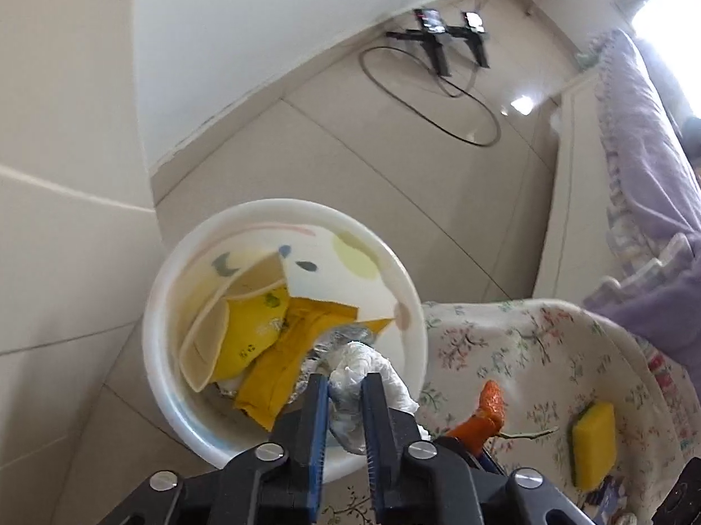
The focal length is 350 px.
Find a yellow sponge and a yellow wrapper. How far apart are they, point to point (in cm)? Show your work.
Yellow sponge: at (592, 439), depth ≈ 27.2 cm
Yellow wrapper: at (277, 361), depth ≈ 30.7 cm
Gap in the image plane ≈ 33.4 cm
Depth gap = 30.7 − 27.2 = 3.5 cm
Straight-line distance = √(gap in the image plane² + depth gap²) = √(33.4² + 3.5²) = 33.6 cm
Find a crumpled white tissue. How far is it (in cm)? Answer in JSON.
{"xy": [356, 367], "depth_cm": 12.9}
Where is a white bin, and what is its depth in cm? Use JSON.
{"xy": [159, 344], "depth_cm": 18.9}
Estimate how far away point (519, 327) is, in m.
0.289
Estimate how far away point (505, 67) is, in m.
1.115
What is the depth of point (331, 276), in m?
0.315
